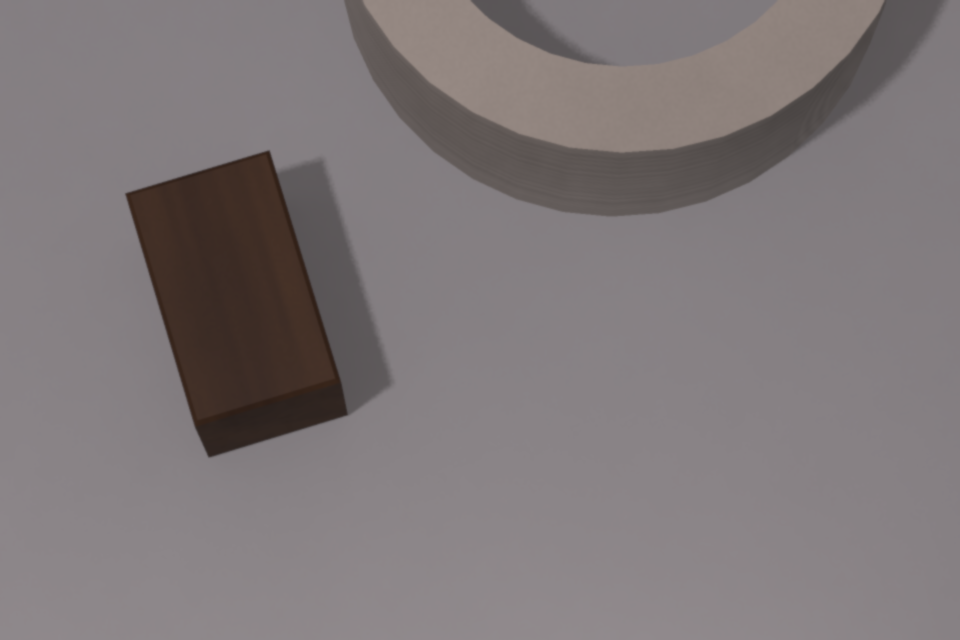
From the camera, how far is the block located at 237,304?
approx. 61.4 cm
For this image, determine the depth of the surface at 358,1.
approx. 62.0 cm
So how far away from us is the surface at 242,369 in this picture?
approx. 61.1 cm
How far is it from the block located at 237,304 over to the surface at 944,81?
approx. 15.0 cm
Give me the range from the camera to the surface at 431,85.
approx. 61.0 cm
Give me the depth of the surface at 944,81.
approx. 65.9 cm
